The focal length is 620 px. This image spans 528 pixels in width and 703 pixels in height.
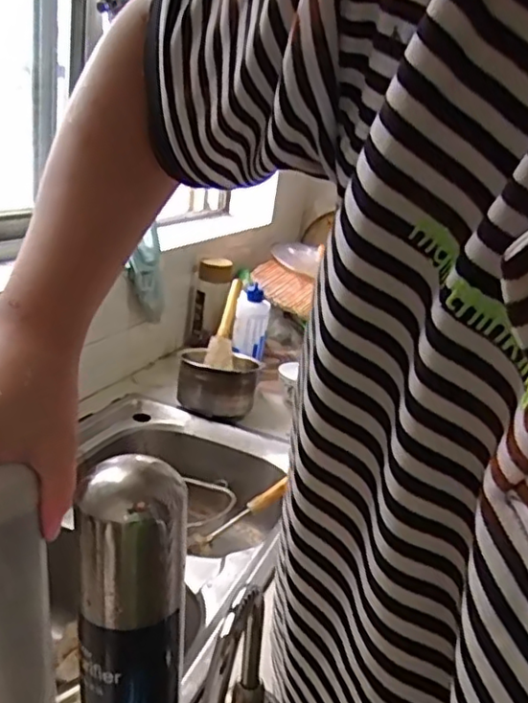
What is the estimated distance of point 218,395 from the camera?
1.033 m

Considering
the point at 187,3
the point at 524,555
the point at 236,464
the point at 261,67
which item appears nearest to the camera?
the point at 524,555

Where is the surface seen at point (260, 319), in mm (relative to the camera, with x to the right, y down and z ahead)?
(-7, -59, 1166)

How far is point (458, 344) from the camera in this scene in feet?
0.713

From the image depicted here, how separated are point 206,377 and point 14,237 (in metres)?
0.387

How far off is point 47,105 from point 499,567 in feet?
3.554

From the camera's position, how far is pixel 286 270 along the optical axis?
5.248 feet

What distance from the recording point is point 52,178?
373 millimetres

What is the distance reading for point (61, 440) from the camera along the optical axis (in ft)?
1.137

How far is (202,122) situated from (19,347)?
15.5cm

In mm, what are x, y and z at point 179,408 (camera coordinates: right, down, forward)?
(-148, 101, 1089)

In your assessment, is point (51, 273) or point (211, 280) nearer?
point (51, 273)

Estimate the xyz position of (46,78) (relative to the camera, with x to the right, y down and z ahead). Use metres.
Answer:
(-0.359, -0.451, 1.039)

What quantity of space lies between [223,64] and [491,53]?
0.479 ft

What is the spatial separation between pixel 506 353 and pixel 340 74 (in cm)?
14.1

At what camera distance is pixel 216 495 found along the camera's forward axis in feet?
3.513

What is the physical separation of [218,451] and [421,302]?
842 mm

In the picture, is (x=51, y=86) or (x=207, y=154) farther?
(x=51, y=86)

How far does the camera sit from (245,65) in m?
0.298

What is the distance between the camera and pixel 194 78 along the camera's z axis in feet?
1.076

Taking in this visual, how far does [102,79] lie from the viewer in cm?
38.4

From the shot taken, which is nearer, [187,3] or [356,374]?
[356,374]

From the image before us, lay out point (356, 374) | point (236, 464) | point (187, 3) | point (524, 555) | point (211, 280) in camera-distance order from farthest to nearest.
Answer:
point (211, 280), point (236, 464), point (187, 3), point (356, 374), point (524, 555)
